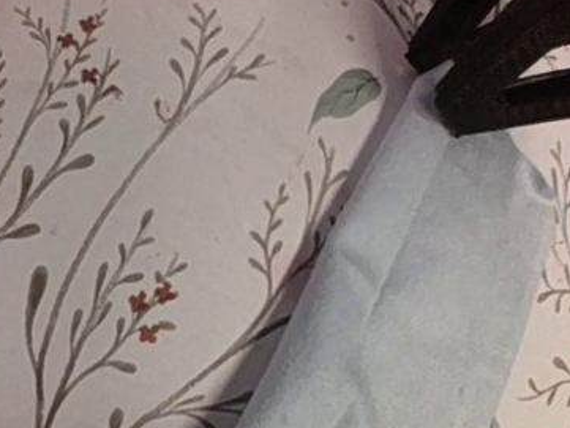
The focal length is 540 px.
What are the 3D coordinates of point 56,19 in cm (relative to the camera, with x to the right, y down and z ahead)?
(-4.9, -4.3, 10.5)

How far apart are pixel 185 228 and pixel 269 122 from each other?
0.106ft

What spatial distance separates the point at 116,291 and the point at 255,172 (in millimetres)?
40

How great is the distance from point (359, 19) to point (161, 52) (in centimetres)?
5.9

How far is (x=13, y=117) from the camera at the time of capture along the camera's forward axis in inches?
3.81

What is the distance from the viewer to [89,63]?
106 millimetres

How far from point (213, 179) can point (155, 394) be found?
46 millimetres

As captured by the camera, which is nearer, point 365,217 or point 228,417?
point 228,417

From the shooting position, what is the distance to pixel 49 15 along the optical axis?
105 mm

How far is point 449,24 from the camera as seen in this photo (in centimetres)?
13.0

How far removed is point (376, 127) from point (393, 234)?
1.12 inches

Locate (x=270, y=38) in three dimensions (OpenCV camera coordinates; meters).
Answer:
(-0.003, -0.043, 0.128)

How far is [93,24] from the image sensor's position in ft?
0.357

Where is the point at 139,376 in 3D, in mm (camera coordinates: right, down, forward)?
(-27, 31, 96)

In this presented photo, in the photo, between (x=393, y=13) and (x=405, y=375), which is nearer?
(x=405, y=375)

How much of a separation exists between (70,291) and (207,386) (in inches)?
1.28

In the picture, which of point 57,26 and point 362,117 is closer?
point 57,26

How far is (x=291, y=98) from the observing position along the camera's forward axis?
126 millimetres

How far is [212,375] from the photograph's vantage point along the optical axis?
102mm

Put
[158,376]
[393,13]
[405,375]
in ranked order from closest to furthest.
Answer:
[158,376], [405,375], [393,13]

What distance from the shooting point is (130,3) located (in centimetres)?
11.4

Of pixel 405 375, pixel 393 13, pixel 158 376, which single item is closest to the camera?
pixel 158 376

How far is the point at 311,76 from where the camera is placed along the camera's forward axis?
13.0 cm
